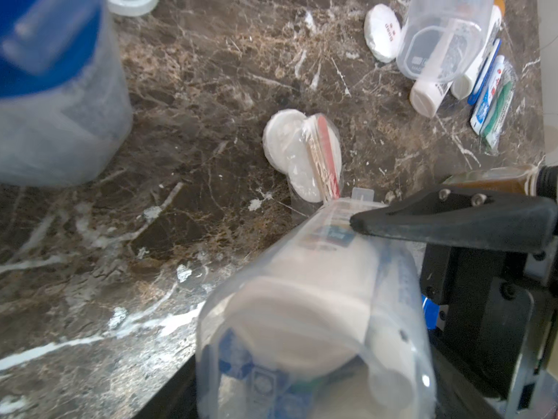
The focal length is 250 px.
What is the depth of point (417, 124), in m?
0.278
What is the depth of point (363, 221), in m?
0.107
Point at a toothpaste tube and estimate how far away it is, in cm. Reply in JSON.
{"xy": [484, 102], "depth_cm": 33.5}
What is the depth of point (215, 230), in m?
0.168
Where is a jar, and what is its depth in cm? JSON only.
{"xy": [527, 180], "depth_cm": 23.4}
